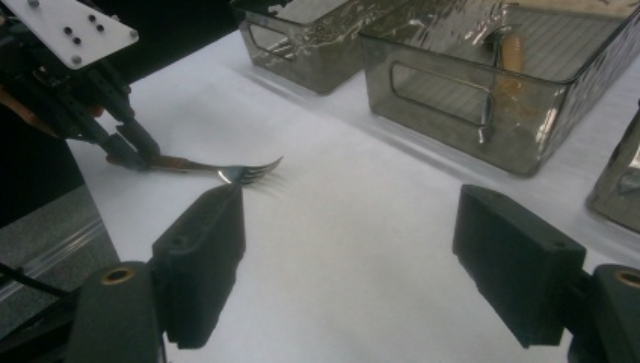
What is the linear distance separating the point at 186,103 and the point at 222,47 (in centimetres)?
14.1

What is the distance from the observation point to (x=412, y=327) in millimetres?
178

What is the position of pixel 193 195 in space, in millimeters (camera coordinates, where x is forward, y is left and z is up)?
(284, 109, -12)

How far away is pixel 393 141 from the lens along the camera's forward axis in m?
0.281

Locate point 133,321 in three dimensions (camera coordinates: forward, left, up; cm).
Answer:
(5.2, 3.0, -2.2)

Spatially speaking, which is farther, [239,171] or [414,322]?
[239,171]

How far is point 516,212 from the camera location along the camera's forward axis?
80 millimetres

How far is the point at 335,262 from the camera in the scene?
8.43 inches

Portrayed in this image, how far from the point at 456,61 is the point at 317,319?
0.180 metres

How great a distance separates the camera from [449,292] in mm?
187

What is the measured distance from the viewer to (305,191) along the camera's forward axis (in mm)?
261

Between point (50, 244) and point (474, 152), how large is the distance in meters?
1.516

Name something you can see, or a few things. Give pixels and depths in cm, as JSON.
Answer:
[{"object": "fork", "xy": [227, 171], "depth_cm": 29.2}]

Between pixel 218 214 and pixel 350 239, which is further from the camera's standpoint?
pixel 350 239

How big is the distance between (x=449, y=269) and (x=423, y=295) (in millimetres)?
23

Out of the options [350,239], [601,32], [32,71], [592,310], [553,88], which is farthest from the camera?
[601,32]

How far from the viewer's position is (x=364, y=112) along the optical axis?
0.316m

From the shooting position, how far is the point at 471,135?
0.235 meters
